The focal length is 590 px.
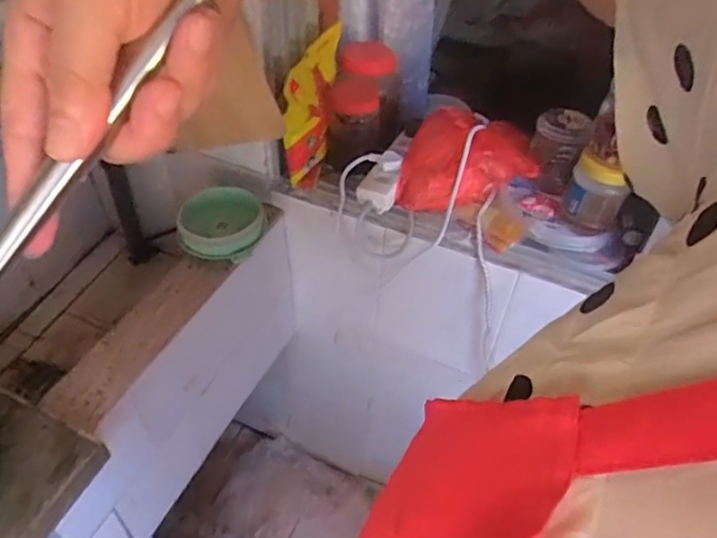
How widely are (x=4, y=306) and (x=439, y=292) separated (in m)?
0.772

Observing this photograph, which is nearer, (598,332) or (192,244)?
(598,332)

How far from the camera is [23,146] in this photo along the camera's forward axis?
216 millimetres

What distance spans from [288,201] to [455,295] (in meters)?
0.298

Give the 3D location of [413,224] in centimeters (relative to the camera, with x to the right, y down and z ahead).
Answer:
(8.1, -6.6, 87.3)

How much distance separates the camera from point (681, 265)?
0.228 metres

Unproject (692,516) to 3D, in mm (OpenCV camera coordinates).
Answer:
(100, 75, 186)

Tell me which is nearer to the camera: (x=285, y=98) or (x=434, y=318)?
(x=285, y=98)

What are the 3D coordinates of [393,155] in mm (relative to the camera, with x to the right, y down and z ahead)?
(52, -172, 887)

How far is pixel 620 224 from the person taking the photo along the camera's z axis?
780 mm

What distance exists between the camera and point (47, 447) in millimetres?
628

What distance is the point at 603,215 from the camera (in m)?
0.783

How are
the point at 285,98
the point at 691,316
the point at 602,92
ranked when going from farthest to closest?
the point at 602,92
the point at 285,98
the point at 691,316

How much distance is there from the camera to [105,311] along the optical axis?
1.093 metres

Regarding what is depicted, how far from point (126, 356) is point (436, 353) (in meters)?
0.523

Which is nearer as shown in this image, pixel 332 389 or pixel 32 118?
pixel 32 118

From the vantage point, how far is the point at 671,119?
0.909 feet

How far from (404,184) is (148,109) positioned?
0.667 m

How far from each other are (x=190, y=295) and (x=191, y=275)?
4.3 cm

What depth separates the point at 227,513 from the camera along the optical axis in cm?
142.1

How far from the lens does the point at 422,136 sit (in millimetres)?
883

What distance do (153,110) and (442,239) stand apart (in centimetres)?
67.3

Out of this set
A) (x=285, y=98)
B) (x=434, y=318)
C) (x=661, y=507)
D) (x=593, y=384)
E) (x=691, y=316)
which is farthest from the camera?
(x=434, y=318)
